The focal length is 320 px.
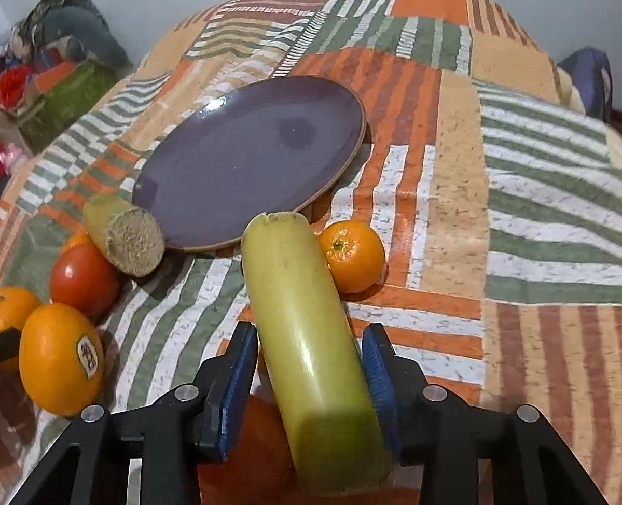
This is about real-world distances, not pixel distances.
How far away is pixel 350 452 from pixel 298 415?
0.021 metres

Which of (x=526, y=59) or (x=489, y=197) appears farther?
(x=526, y=59)

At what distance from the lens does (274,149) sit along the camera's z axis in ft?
0.751

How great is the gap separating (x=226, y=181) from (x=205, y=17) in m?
0.433

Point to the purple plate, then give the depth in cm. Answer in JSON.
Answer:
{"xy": [254, 161], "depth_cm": 22.7}

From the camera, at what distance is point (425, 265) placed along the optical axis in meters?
0.155

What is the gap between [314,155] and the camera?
0.208 metres

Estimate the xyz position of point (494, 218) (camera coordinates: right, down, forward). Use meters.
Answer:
(0.098, -0.018, 0.151)

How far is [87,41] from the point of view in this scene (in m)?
0.987

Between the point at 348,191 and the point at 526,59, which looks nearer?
the point at 348,191

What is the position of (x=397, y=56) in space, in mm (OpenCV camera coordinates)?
(97, -219, 302)

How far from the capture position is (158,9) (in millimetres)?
1008

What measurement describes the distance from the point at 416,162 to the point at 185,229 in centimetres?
15.5

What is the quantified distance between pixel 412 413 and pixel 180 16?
1582 millimetres

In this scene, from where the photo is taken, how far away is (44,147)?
1.144m

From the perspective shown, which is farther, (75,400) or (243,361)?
(75,400)

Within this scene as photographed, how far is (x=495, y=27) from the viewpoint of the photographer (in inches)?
12.72

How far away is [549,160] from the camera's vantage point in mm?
177
